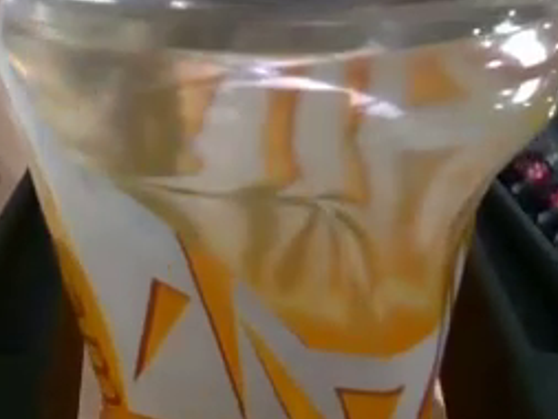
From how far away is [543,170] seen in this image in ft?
6.900

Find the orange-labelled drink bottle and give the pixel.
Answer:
(267, 212)

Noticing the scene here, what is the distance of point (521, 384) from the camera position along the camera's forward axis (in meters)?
0.082

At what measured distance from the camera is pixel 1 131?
0.552 meters

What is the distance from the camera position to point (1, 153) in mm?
548
